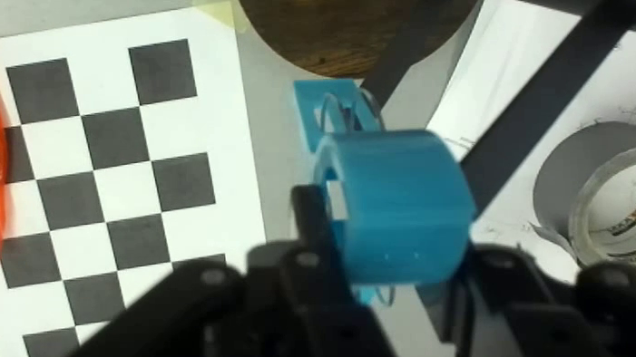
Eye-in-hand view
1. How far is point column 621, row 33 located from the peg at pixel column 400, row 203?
69 mm
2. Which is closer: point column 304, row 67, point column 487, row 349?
point column 487, row 349
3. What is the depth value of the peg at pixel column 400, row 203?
136 mm
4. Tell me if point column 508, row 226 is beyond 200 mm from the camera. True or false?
true
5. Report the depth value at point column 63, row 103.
425 mm
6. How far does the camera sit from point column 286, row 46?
422 mm
